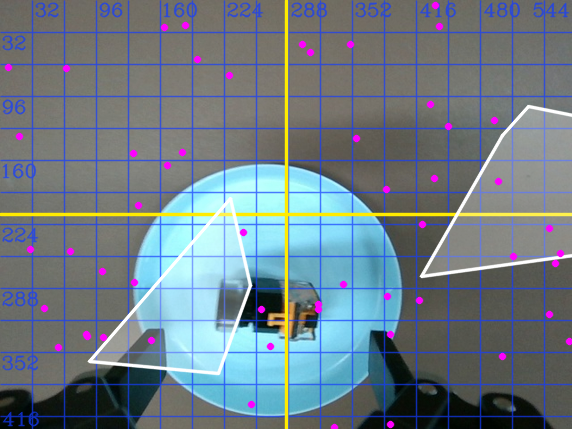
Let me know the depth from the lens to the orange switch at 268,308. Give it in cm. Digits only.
22.1
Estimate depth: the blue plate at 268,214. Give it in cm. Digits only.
24.3
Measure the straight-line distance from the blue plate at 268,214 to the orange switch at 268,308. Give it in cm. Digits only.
6.4
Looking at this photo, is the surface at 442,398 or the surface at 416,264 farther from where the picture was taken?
surface at 416,264
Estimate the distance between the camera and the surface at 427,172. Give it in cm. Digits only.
24.2
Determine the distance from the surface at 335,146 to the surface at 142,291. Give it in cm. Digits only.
16.9
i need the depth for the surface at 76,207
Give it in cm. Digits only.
24.8
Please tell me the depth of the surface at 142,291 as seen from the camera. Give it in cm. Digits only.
24.2
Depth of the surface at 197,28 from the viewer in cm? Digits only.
22.6
